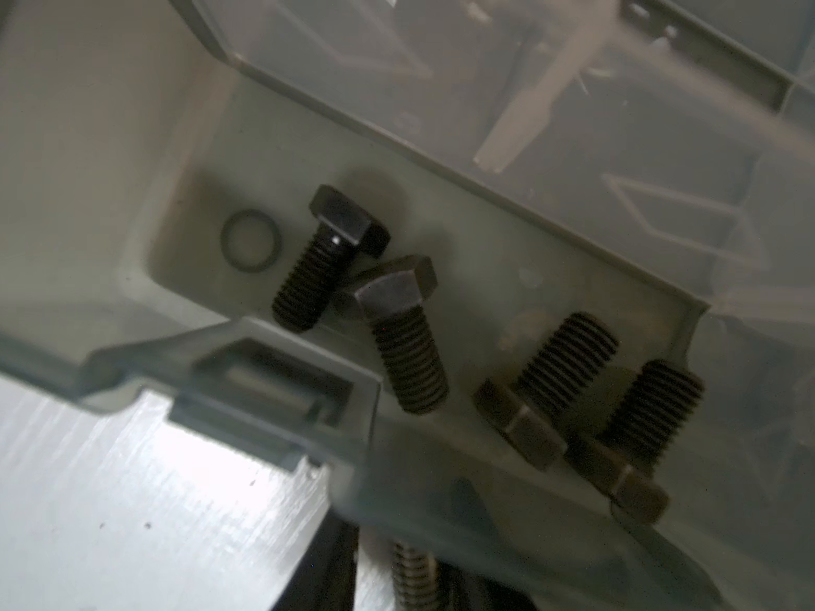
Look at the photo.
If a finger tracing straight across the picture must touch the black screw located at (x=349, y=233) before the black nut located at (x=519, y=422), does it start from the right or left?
left
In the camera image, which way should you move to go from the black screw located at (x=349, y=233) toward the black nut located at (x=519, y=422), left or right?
right
